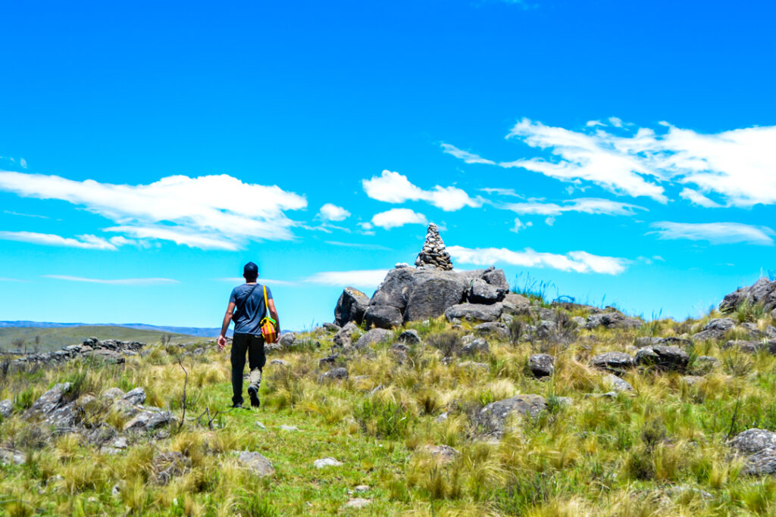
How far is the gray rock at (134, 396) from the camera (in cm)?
866.4
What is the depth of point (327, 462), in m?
7.008
